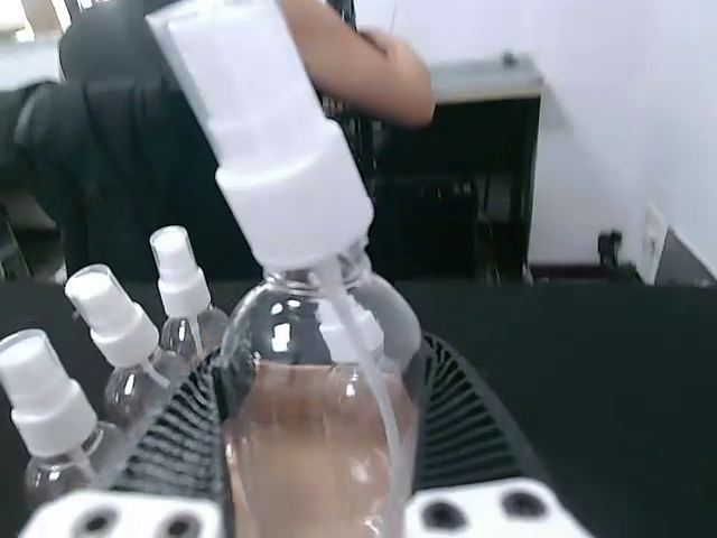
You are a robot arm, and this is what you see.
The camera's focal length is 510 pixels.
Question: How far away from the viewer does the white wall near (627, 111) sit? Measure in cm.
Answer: roughly 146.4cm

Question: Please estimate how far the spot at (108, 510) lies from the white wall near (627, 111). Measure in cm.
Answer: roughly 168.6cm

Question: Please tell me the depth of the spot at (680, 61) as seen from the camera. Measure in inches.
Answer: roughly 43.7in

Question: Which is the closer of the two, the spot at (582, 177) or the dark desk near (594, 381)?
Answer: the dark desk near (594, 381)

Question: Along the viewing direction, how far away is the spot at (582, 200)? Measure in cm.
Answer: roughly 162.2cm

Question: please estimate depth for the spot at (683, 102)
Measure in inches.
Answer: roughly 44.1in

